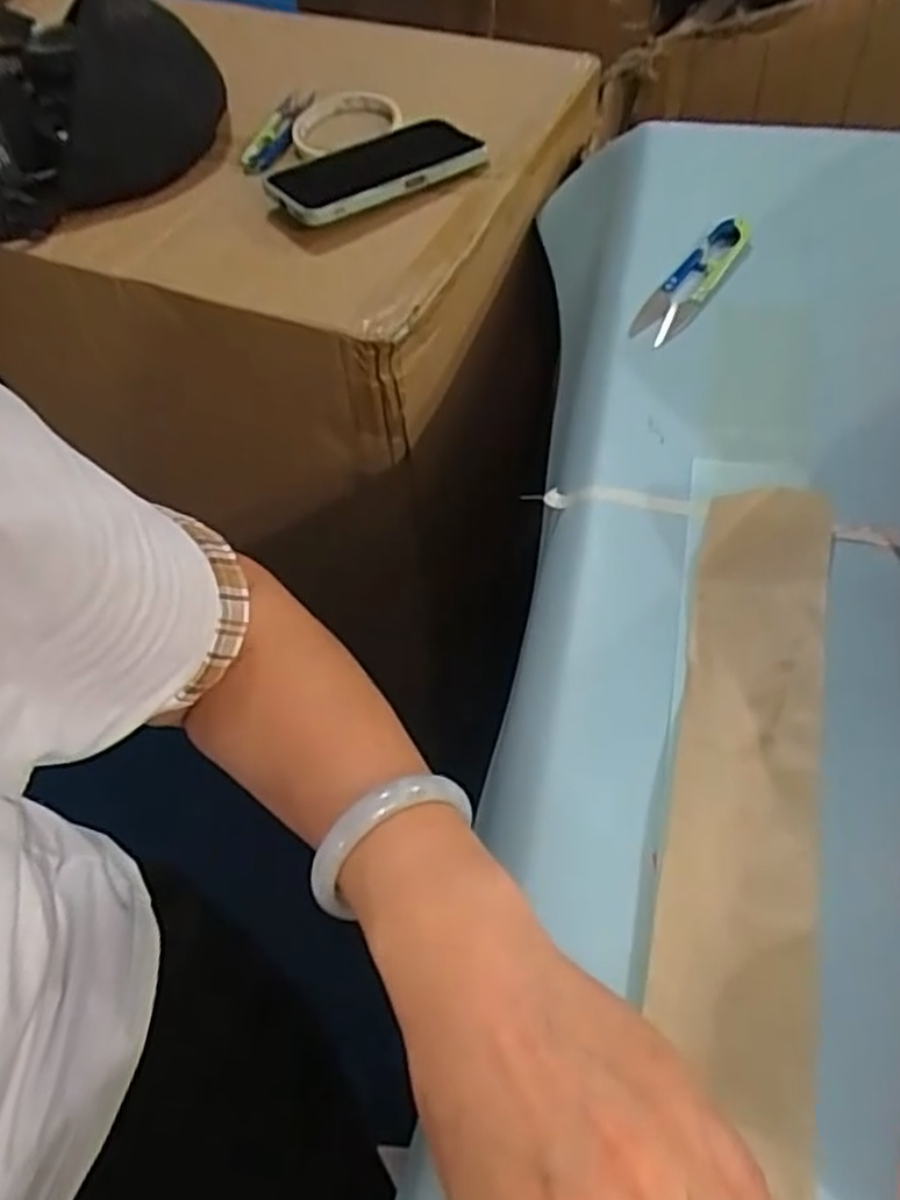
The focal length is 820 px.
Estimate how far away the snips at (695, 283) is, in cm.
49.1
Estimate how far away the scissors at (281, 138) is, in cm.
65.6
